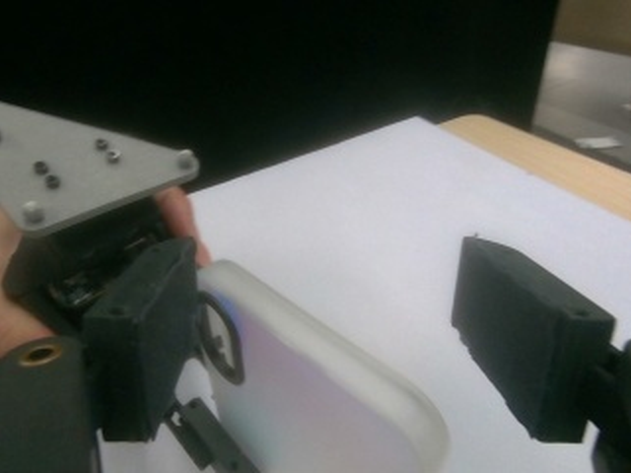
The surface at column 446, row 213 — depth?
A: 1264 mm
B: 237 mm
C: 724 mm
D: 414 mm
D

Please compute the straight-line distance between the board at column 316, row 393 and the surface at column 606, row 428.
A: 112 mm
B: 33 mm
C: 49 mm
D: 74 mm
C

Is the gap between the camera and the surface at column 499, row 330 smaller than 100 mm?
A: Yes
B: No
A

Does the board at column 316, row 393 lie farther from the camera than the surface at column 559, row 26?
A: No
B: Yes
A

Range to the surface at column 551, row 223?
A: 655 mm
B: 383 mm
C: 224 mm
B

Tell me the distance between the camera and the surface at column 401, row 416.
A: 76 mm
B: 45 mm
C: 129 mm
A

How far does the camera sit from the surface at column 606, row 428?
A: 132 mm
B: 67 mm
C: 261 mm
B

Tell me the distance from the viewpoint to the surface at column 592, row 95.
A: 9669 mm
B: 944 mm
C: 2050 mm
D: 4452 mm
C

